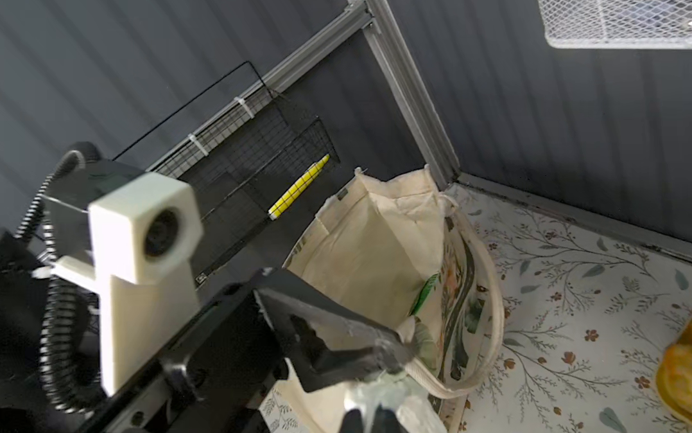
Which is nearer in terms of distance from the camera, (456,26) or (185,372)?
(185,372)

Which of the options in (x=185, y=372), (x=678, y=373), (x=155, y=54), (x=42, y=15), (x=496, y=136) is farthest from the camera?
(x=496, y=136)

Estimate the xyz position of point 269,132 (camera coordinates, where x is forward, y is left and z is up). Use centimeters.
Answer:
(72.0, 12.5, 13.3)

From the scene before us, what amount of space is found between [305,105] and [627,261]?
0.546 meters

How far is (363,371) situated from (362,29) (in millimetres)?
670

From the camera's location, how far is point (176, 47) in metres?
0.628

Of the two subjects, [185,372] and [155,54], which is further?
[155,54]

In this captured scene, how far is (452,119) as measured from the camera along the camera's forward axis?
0.822m

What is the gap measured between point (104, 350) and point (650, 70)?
1.800 ft

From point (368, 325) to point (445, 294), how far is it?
25.0cm

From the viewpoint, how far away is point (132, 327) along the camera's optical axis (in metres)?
0.185

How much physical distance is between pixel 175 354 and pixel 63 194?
79 mm

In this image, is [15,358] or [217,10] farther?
[217,10]

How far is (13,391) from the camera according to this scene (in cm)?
21.7

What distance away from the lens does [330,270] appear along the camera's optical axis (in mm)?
594

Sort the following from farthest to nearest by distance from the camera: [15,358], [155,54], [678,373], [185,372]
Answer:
[155,54] → [678,373] → [15,358] → [185,372]

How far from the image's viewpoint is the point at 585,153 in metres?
0.611

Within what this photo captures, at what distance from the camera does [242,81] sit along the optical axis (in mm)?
685

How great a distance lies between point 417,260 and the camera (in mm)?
673

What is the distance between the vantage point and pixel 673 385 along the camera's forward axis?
0.428 meters

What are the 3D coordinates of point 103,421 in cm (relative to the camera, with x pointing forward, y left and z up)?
(18.1, 9.4, -7.5)

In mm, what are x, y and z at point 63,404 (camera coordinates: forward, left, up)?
(221, 134, -83)

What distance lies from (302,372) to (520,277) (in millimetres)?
505
